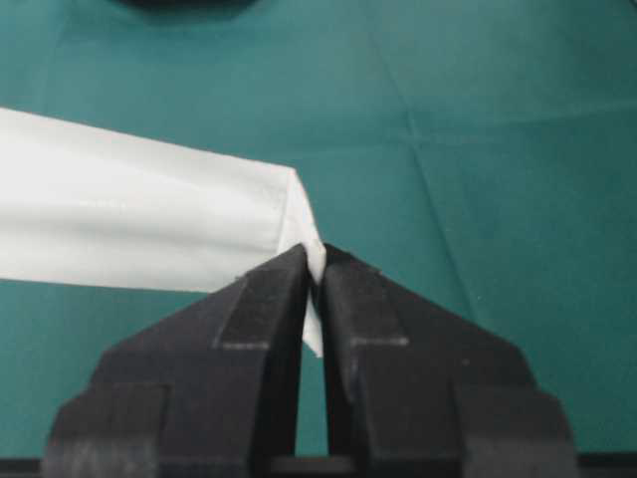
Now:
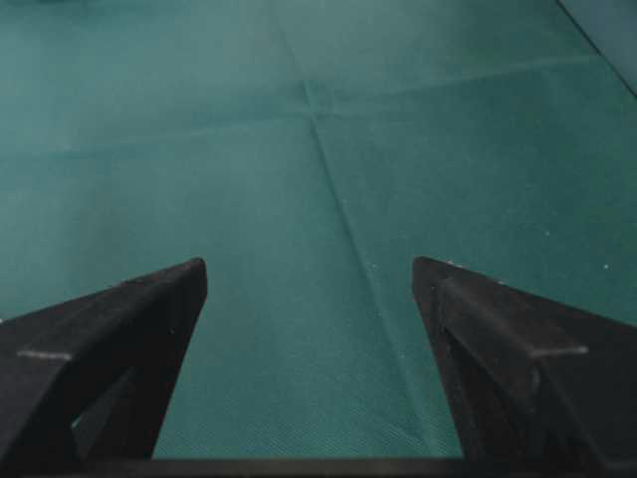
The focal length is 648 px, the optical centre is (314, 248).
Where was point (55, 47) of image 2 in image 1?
[123, 54]
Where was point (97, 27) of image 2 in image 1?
[163, 35]
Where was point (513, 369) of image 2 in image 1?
on the gripper
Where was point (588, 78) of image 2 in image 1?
out of view
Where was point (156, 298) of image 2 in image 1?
on the gripper
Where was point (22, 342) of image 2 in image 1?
on the gripper
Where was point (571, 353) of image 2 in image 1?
on the gripper
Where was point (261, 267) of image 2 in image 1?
hidden
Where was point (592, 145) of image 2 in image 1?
out of view
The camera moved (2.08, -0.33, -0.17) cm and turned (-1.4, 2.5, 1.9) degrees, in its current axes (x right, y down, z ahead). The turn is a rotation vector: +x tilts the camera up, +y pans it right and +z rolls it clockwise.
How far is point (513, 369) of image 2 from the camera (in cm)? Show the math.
Match in image 1: it moves with the camera, so can't triangulate
Depth by eye ≈ 9.5 cm
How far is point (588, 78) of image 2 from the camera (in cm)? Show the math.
Match in image 1: out of view, so can't triangulate
Depth by eye ≈ 43.3 cm
